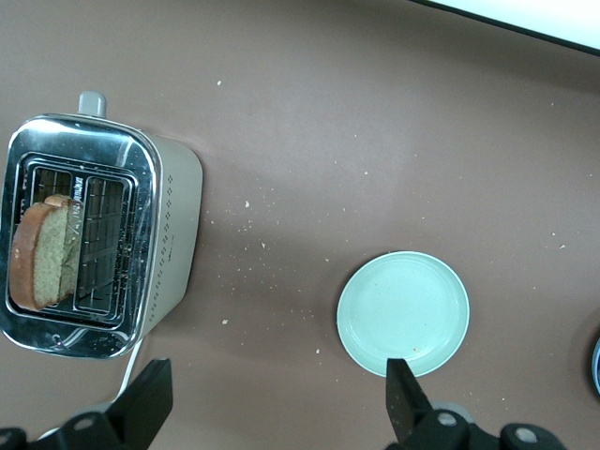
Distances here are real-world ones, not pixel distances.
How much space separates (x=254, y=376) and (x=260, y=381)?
12 mm

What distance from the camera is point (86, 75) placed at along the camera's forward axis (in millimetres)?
512

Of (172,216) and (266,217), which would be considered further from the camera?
(266,217)

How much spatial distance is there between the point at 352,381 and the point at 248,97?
1.514 ft

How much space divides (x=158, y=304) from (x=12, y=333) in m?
0.14

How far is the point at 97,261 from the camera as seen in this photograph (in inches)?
15.27

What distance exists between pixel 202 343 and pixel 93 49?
1.501 ft

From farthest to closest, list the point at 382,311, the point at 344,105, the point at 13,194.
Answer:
1. the point at 382,311
2. the point at 344,105
3. the point at 13,194

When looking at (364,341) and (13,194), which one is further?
(364,341)

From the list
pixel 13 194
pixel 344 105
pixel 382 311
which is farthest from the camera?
pixel 382 311

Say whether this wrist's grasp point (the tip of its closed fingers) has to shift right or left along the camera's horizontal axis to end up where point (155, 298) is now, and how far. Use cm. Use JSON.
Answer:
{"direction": "left", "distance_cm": 15.4}

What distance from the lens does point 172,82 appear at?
51.5cm

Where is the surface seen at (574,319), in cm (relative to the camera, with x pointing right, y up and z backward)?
(42.9, -14.3, -56.9)

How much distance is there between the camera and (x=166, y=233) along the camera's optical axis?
39.8cm

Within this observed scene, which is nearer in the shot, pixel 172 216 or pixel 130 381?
pixel 172 216

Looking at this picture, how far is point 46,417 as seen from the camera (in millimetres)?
577

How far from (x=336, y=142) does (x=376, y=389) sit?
15.48 inches

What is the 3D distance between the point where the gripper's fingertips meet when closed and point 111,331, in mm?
286

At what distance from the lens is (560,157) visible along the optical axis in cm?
53.6

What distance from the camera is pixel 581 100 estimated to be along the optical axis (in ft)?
1.72

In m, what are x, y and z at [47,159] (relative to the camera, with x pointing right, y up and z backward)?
(-0.248, 0.067, -0.349)

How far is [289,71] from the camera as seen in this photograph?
51.5 centimetres

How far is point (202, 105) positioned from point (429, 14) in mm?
346

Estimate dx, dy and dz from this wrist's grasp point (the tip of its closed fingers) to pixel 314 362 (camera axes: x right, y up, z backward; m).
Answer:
(0.028, -0.148, -0.407)

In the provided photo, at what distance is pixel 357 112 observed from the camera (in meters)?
0.52

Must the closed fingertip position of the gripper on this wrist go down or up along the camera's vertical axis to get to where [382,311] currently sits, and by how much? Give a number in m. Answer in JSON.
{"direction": "down", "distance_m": 0.065}

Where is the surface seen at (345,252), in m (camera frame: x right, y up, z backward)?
(0.064, -0.036, -0.549)
